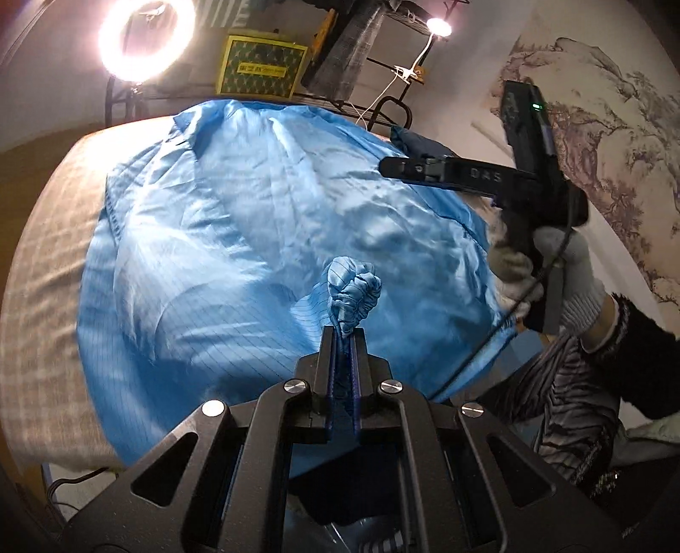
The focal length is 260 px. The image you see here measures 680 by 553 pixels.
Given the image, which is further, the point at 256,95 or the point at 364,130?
the point at 256,95

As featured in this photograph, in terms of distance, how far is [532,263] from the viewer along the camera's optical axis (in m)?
0.184

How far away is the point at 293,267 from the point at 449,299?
0.215 meters

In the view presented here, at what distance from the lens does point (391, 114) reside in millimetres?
1486

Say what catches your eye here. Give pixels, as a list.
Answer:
- blue garment (238, 238)
- bed (47, 255)

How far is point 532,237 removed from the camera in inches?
7.02

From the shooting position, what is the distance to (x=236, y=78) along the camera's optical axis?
0.804m

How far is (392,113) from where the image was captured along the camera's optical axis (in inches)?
58.24

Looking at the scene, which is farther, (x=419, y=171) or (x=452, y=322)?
(x=452, y=322)

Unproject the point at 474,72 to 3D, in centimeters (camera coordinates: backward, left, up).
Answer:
(-115.7, -85.1, 126.2)

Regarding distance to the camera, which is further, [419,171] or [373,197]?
[373,197]

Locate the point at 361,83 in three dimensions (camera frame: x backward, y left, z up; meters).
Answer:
(-1.445, -0.140, 1.258)

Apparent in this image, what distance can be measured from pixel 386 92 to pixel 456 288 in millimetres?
1785

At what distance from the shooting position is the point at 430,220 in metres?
0.484

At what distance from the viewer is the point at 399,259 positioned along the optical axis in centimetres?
36.3

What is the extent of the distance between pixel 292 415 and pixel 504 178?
0.184 metres

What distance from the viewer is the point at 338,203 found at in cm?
39.6

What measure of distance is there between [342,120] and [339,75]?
0.441 metres
